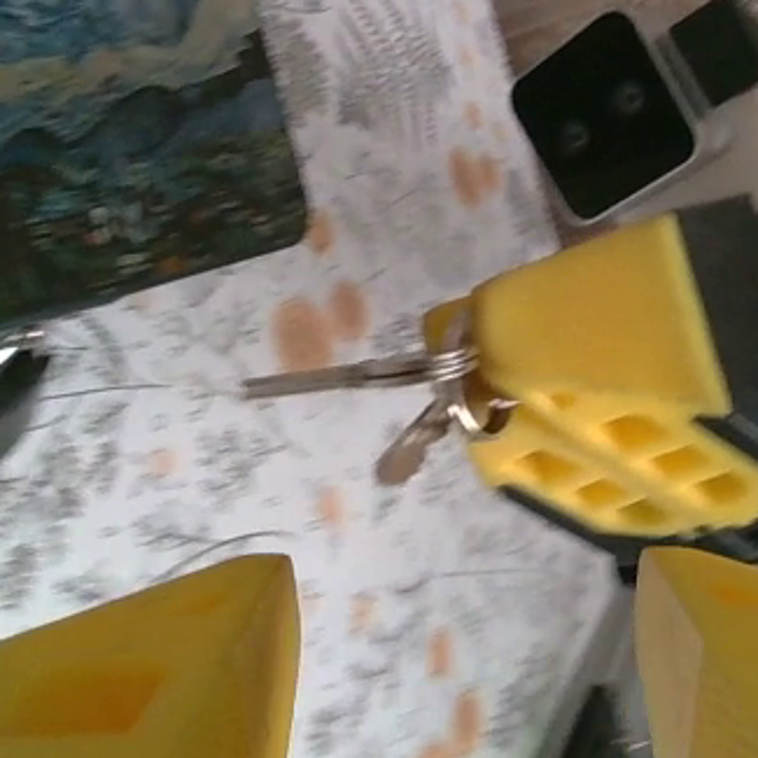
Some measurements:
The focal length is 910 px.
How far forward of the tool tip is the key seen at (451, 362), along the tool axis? 46 mm
